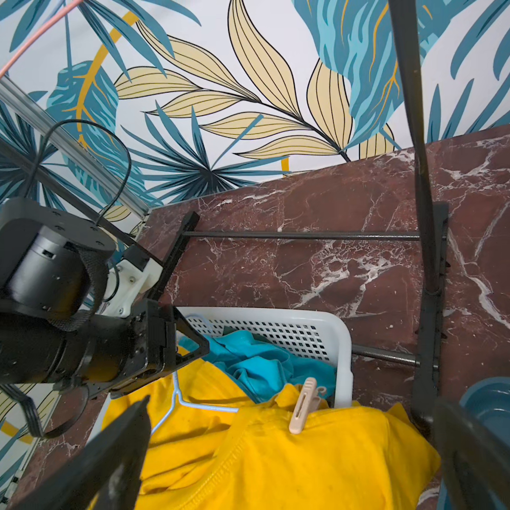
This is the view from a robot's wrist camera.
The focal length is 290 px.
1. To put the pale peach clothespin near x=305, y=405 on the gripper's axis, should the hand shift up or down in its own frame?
It's down.
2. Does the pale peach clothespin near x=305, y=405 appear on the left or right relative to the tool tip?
right
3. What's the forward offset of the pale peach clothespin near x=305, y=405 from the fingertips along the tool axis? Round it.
It's 0.13 meters.
